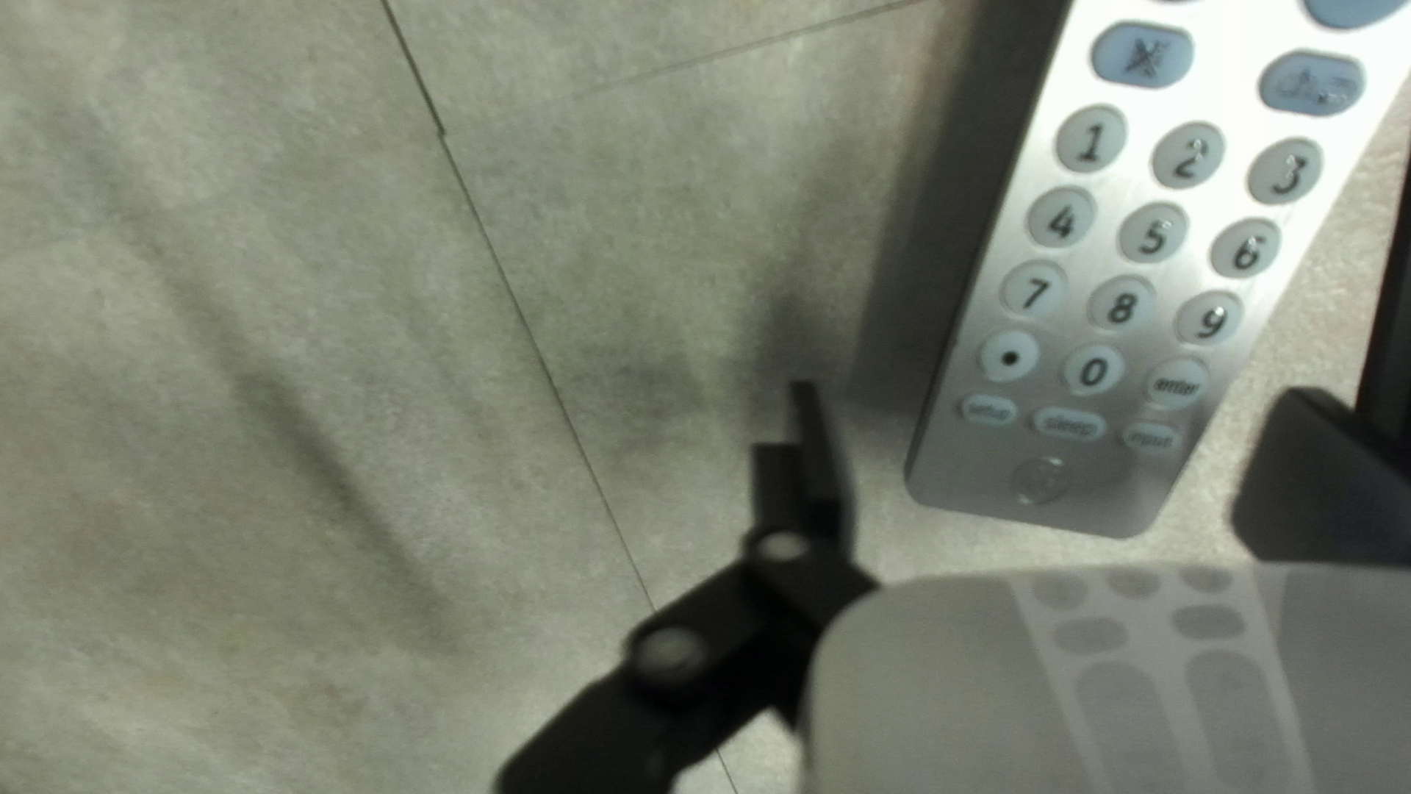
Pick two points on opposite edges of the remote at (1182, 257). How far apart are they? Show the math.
True size ~ 4.6 cm
Edge pixels: (1005, 193), (1281, 293)
Apparent size = sqrt((1281 - 1005)**2 + (293 - 193)**2) = 294 px
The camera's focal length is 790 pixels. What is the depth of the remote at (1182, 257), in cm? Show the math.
Depth = focal length * true size / apparent size = 790 * 4.6 / 294 = 12.4 cm
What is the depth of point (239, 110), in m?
0.149
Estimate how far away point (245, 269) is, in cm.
16.9
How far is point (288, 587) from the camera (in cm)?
22.7
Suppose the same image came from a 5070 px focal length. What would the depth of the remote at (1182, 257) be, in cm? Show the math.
Depth = focal length * true size / apparent size = 5070 * 4.6 / 294 = 79.3 cm
